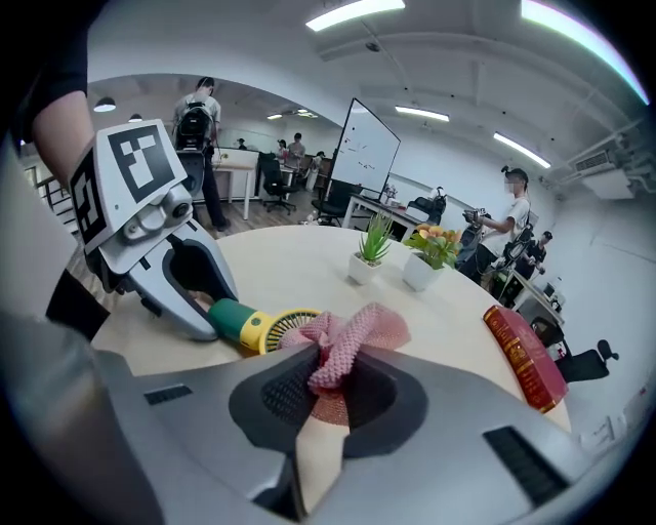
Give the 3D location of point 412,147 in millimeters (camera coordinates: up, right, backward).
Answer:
(3253, 2228, -3362)

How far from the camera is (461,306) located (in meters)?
0.327

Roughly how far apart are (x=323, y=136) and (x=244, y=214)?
149.06 inches

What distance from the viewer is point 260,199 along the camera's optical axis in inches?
116.03

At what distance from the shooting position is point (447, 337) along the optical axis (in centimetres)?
22.3

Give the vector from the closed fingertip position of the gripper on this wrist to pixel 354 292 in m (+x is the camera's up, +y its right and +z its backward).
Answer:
(0.006, 0.047, -0.160)

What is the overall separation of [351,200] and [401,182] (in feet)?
10.374

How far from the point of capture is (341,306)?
0.231 m

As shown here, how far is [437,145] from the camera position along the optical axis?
9.798ft

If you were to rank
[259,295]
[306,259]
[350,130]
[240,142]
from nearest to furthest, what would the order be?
[259,295] < [306,259] < [350,130] < [240,142]

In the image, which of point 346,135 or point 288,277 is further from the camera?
point 346,135

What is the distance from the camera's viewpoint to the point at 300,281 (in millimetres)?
254

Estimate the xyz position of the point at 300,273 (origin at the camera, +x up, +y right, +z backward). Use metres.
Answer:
(-0.013, -0.054, -0.273)

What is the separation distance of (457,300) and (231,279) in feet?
1.618

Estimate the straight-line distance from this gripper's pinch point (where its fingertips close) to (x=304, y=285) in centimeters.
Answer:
14.8

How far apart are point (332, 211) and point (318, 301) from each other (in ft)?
6.284

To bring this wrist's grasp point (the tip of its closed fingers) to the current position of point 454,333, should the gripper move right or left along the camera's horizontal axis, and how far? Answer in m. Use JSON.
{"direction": "right", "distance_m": 0.240}

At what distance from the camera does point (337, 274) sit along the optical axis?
0.302 meters

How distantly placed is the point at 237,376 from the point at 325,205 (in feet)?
7.011

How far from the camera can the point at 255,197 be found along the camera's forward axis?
2850mm

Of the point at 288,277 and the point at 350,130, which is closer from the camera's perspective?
the point at 288,277

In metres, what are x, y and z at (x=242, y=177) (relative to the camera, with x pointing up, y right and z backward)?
(1.607, -1.620, -2.395)

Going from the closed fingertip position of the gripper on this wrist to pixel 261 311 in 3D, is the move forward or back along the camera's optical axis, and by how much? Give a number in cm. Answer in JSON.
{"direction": "forward", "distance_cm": 7.9}

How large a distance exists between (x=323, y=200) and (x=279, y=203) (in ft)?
5.150

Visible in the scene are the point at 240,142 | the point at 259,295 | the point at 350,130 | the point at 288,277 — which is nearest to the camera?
the point at 259,295

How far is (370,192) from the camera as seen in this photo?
2229mm

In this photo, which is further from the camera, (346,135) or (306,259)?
(346,135)
